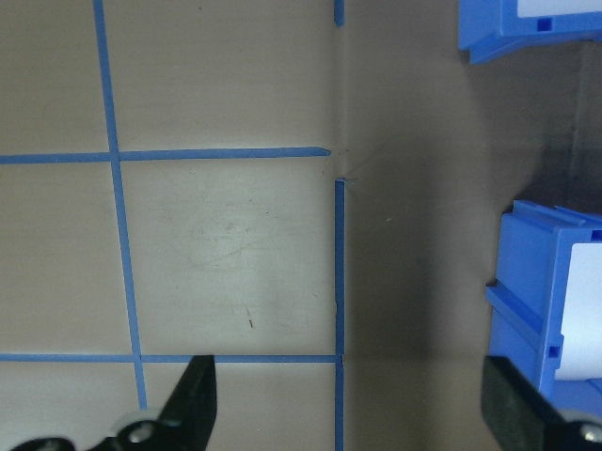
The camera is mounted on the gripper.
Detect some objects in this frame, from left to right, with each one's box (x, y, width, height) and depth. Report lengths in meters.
1. blue plastic bin: [459, 0, 143, 63], 0.344 m
2. blue plastic bin: [486, 201, 116, 215], 0.409 m

